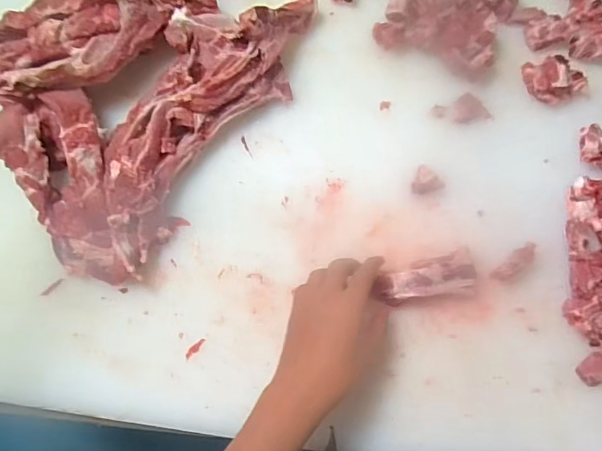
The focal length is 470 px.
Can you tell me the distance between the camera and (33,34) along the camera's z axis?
54.2cm

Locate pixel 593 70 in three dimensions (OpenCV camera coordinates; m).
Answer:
(0.342, -0.181, 0.568)

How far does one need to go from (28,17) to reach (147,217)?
0.273 meters

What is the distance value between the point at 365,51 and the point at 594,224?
12.99 inches

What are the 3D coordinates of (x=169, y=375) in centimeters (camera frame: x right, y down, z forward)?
(-14.3, 16.3, 50.6)

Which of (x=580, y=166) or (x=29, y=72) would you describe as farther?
(x=580, y=166)

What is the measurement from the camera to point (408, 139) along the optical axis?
0.564m

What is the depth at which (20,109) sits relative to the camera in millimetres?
505

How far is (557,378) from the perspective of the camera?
1.685 ft

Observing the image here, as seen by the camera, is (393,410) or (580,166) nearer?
(393,410)

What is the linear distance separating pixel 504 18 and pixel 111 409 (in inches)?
25.12

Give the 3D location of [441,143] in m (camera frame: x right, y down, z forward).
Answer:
(0.164, -0.095, 0.561)

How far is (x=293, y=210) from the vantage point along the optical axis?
1.806 ft

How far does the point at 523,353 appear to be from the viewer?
51.9cm

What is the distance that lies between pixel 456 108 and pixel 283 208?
0.230m

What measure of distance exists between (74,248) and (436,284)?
1.303 feet

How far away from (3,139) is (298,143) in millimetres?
312

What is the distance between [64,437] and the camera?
1284 mm

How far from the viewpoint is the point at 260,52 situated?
0.538 meters

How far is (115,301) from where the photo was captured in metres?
0.523
